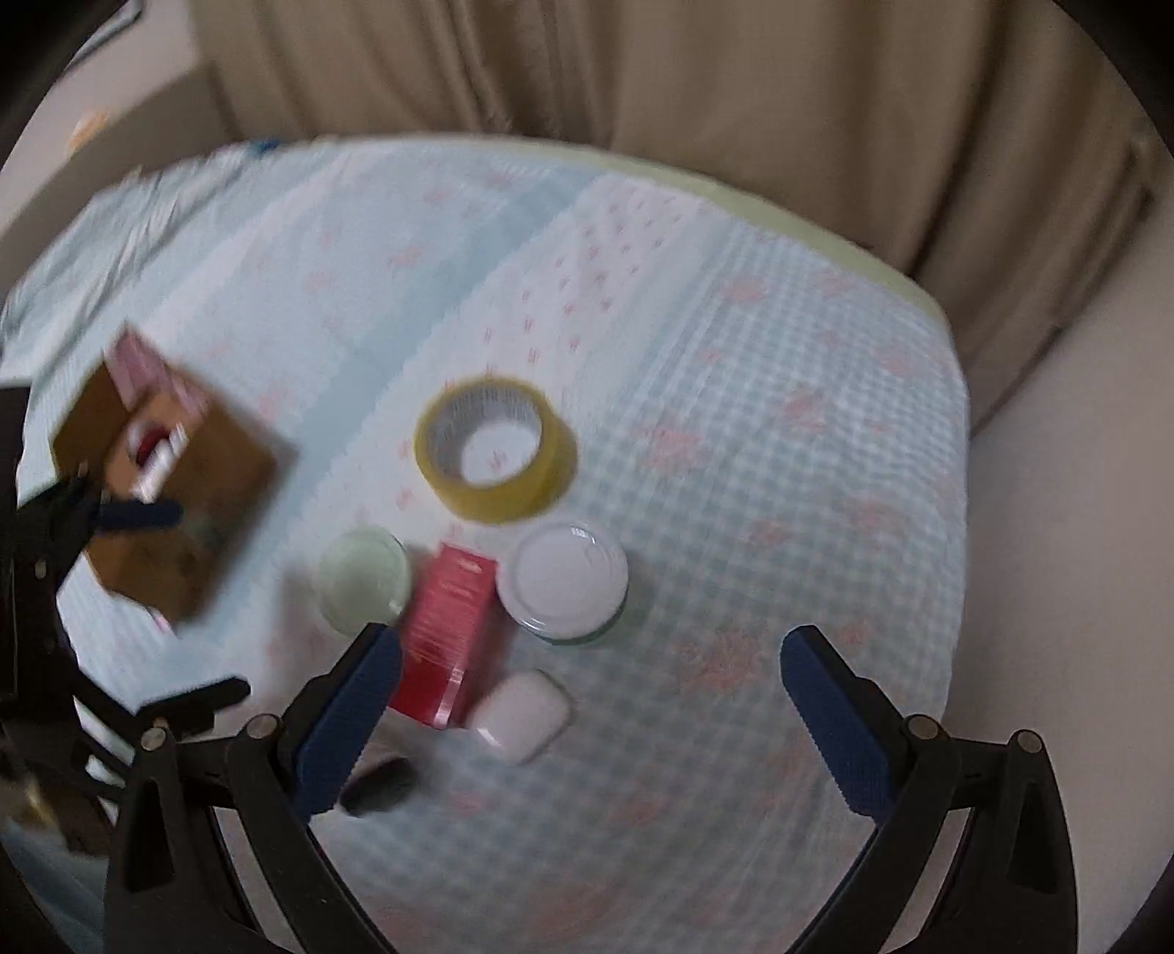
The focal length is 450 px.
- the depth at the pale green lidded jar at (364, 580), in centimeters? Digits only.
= 24.5
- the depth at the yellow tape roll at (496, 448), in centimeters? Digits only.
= 31.3
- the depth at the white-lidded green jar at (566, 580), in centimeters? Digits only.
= 23.1
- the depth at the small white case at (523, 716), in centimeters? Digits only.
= 22.7
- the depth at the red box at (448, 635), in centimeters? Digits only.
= 22.6
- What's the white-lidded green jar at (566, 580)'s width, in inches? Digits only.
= 2.5
